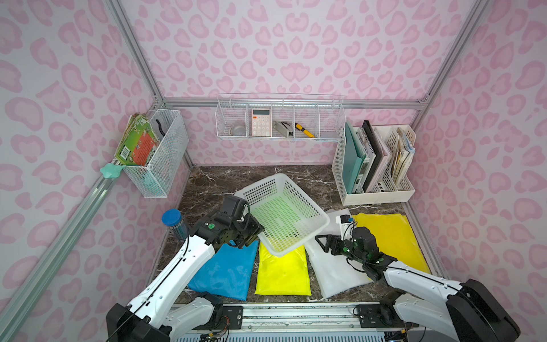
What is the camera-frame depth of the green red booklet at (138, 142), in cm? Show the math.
Physical span ≈ 18.4 cm
Edges: (129, 166), (148, 117)
Span in the image = √((148 − 129)² + (166 − 117)²) = 53 px
Focal length ≈ 210 px
Depth = focal length × physical span / span in the image = 210 × 18.4 / 53 = 72.9 cm
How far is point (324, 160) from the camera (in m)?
1.260
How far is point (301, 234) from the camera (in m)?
0.873
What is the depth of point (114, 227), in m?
0.729
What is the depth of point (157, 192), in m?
0.800
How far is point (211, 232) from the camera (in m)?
0.515
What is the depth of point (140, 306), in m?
0.399
